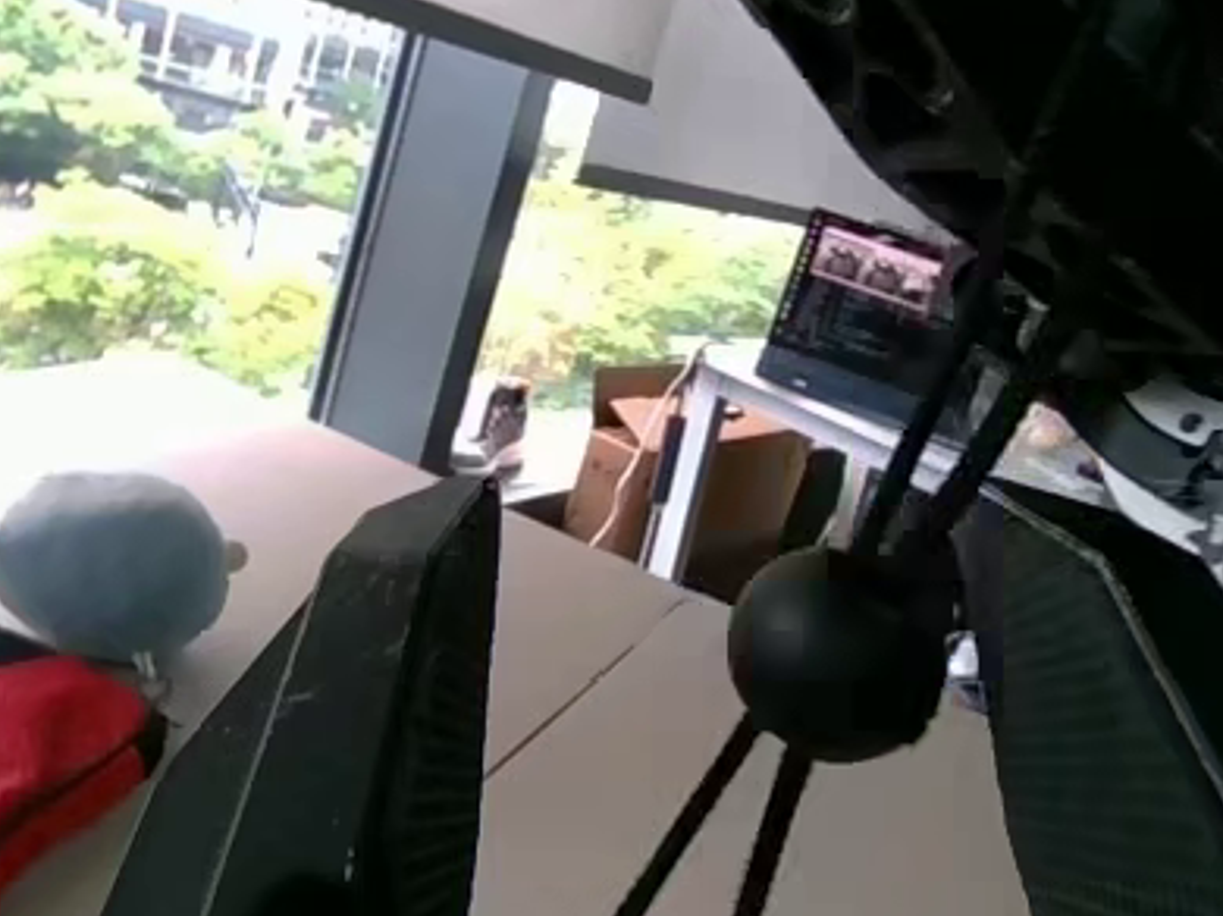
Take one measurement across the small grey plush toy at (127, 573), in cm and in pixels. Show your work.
Actual size ≈ 7.7 cm
Edge pixels: (23, 492), (201, 631)
Apparent size = √((201 - 23)² + (631 - 492)²) = 226 px
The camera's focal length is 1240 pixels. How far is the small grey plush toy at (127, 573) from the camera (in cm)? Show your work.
Distance from the camera = focal length · actual size / apparent size = 1240 · 7.7 / 226 = 42.2 cm
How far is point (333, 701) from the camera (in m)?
0.069
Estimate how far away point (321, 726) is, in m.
0.068
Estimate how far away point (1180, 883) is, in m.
0.063
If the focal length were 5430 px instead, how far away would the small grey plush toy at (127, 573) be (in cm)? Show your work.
Distance from the camera = focal length · actual size / apparent size = 5430 · 7.7 / 226 = 185.0 cm
